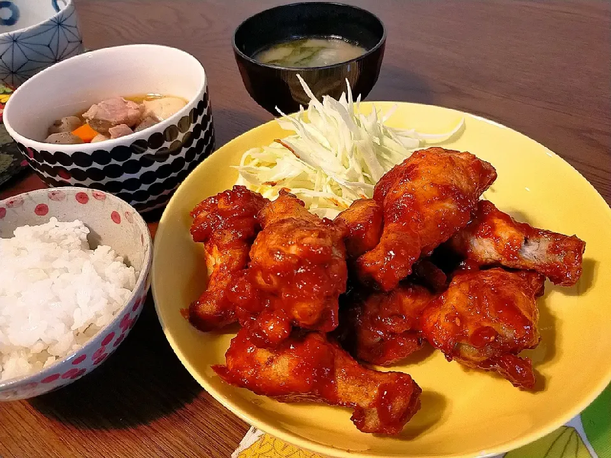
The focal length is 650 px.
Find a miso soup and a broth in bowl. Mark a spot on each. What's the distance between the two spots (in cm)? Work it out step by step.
Miso soup: pixel (310, 52), depth ~ 45.4 cm
Broth in bowl: pixel (114, 119), depth ~ 39.1 cm
Gap in the image plane ~ 13.2 cm
Depth gap = 45.4 - 39.1 = 6.3 cm
Distance = sqrt(gap in the image plane**2 + depth gap**2) = sqrt(13.2**2 + 6.3**2) = 14.6 cm
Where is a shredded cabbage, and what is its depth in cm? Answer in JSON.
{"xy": [330, 153], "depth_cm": 40.6}
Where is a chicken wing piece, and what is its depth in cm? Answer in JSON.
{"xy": [323, 380], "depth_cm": 28.3}
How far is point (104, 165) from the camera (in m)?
0.354
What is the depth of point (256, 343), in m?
0.291
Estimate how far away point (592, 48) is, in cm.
53.6
